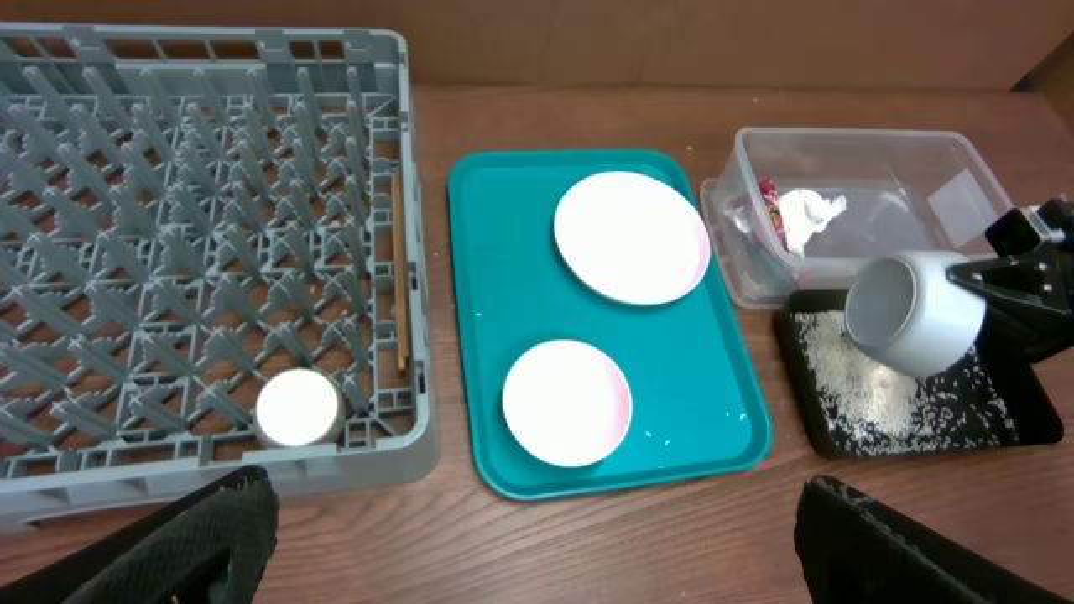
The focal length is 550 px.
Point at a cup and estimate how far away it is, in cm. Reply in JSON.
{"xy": [915, 317], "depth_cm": 44.0}
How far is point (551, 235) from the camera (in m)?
0.646
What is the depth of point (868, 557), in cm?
7.6
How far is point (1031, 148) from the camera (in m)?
0.853
